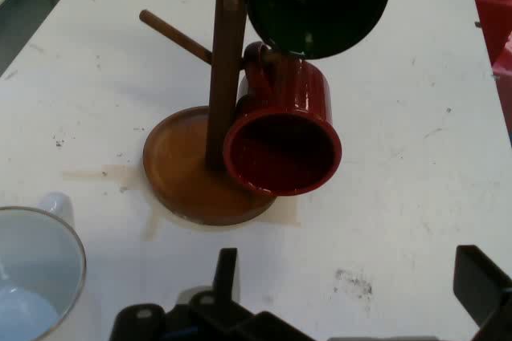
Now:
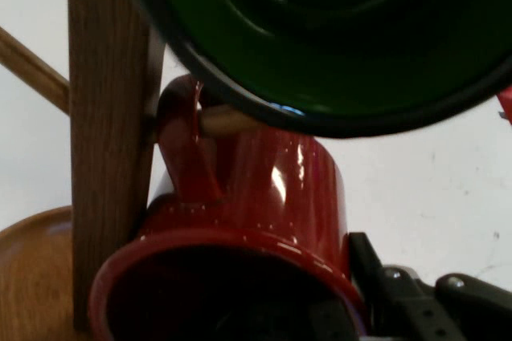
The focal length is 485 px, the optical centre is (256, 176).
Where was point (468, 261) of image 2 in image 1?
[425, 126]
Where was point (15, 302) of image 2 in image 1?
[173, 153]
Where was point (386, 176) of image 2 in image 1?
[377, 78]
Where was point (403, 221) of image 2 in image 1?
[384, 106]
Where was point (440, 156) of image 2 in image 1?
[419, 61]
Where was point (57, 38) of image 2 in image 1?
[153, 6]
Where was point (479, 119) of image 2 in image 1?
[456, 30]
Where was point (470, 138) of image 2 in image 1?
[445, 45]
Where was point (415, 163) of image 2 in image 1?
[399, 68]
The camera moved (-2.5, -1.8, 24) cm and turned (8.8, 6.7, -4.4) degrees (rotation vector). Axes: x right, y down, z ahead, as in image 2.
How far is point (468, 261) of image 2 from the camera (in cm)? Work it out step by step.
In image 1: (425, 126)
Lens distortion: small
With the camera's turn undone = (425, 126) rotated by (-8.8, -6.7, 4.4) degrees = (364, 212)
Parallax in x = 364 - 468 = -104 px
Pixels from centre = 364 - 256 = 108 px
Depth = (focal length × move right - pixels from centre × move ahead) / parallax = (485 × (-2.5) - 108 × 24) / (-104) = (-1212.5 - 2592) / (-104) = -3804.5 / (-104) = 36.6 cm
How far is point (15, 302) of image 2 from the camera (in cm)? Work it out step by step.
In image 1: (173, 153)
Lens distortion: small
With the camera's turn undone = (173, 153) rotated by (-8.8, -6.7, 4.4) degrees = (112, 219)
Parallax in x = 112 - 15 = 97 px
Pixels from centre = 112 - 256 = -144 px
Depth = (focal length × move right - pixels from centre × move ahead) / parallax = (485 × (-2.5) - (-144) × 24) / 97 = (-1212.5 - (-3456)) / 97 = 2243.5 / 97 = 23.1 cm
